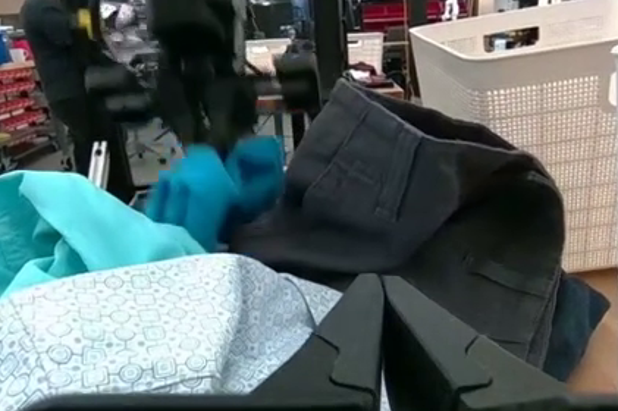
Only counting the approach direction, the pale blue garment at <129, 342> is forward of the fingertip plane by 5.6 centimetres.
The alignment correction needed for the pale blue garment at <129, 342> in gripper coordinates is 8.8 centimetres to the left and 4.8 centimetres down.
